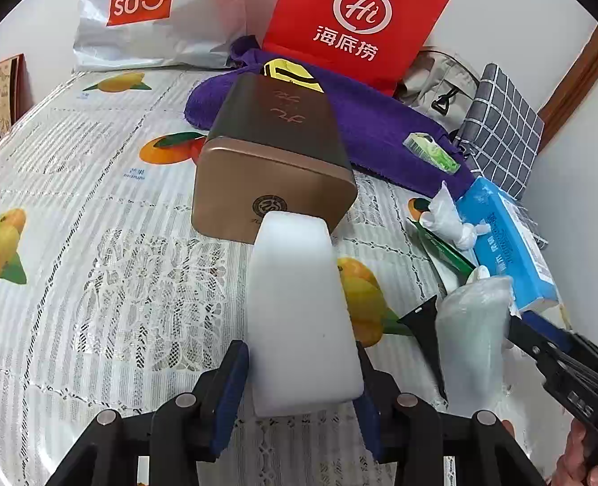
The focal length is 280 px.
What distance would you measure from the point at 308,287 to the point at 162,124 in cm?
20.7

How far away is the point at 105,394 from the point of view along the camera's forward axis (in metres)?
0.085

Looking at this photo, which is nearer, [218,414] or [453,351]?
[218,414]

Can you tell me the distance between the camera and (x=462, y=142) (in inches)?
15.13

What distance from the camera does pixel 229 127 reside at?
12.5 cm

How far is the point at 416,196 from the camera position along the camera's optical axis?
0.913ft

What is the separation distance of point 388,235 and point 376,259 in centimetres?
3.4

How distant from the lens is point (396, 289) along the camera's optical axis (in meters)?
0.186

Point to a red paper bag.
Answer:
(358, 22)

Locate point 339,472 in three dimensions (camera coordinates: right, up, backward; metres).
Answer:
(0.020, -0.111, -0.098)

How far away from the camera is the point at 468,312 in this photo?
132 millimetres

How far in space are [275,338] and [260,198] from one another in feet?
0.238

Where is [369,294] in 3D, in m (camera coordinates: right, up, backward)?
(0.046, -0.033, -0.173)

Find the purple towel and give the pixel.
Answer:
(373,124)

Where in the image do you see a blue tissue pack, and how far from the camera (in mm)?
(507, 245), 221 mm

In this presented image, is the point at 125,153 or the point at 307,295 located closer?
the point at 307,295

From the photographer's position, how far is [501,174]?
1.432 ft

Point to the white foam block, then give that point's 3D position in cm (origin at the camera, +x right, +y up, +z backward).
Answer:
(300,312), at (0.0, -2.4, -9.4)

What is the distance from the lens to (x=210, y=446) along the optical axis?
0.053 metres

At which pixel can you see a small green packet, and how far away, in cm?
(431, 149), 32.9 cm

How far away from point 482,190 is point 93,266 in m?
0.357

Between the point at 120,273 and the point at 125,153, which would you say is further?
the point at 125,153

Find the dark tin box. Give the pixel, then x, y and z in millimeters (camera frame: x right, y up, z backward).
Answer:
(277, 156), at (-10, 40, -122)
